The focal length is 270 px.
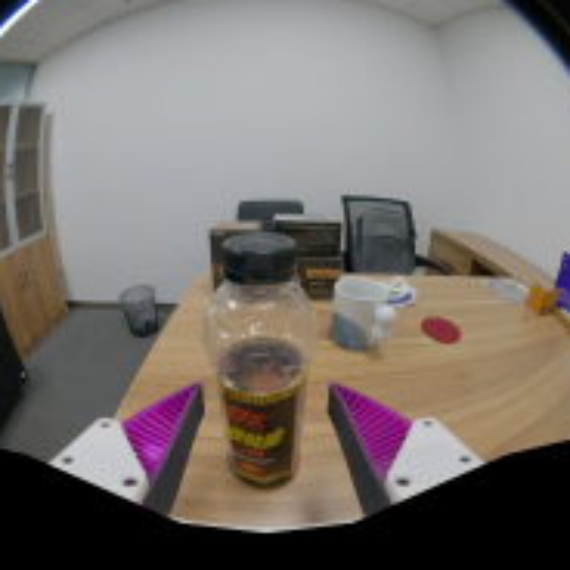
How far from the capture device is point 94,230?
5.386ft

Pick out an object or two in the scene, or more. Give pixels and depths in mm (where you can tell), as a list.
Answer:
- wooden table (478, 391): 306 mm
- clear jar (261, 391)
- white container (373, 311): 387 mm

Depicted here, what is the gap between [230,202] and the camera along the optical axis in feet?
5.499

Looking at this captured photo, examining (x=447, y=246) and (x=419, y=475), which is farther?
(x=447, y=246)

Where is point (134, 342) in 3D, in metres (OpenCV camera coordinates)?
(-0.997, 0.384, 1.580)

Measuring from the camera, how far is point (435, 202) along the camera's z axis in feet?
5.730

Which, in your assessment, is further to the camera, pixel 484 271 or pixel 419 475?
pixel 484 271

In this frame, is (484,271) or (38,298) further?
(38,298)

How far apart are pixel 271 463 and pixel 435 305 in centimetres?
53.7

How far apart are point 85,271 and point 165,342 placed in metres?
1.952

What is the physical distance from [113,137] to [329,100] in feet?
4.955

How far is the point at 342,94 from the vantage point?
1428 millimetres

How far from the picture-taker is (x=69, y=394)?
1036mm

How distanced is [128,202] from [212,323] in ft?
6.197

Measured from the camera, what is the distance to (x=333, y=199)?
67.48 inches

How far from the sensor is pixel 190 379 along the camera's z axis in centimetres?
34.5

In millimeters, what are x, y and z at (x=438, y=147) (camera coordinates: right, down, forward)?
(1163, -1022, 1575)

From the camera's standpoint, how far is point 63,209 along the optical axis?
1.539 meters
